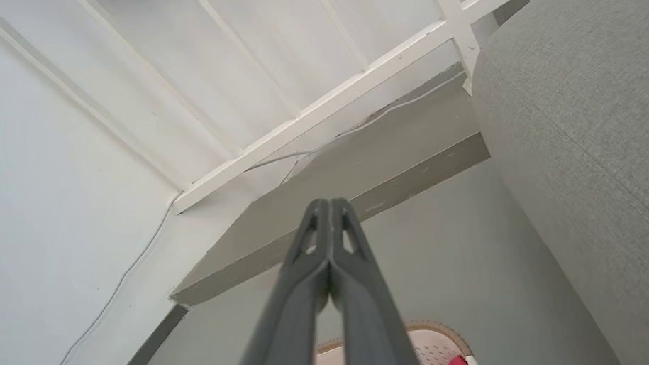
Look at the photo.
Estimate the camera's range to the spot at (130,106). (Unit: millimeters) 893 millimeters or so.
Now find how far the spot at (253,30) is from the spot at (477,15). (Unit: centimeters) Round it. Around 57 centimeters.
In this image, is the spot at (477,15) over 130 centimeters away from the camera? no
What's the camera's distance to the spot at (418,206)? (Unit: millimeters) Its depth is about 757 millimeters.
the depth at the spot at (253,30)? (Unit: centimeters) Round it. Close to 95 centimeters.
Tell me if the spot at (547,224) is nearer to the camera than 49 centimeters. yes
